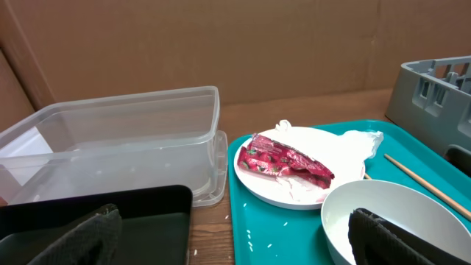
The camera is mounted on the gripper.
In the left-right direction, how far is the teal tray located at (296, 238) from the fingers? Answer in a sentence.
For the fingers to line up with the teal tray located at (296, 238), the hand should shift 6.8cm to the right.
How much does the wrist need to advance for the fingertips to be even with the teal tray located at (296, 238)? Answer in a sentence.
Moving straight along its axis, the tool tip reaches the level of the teal tray located at (296, 238) after 11.6cm.
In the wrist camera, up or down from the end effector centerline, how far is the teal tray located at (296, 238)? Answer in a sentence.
To line the gripper up with the teal tray located at (296, 238) in its own frame, it must move 15.0cm down.
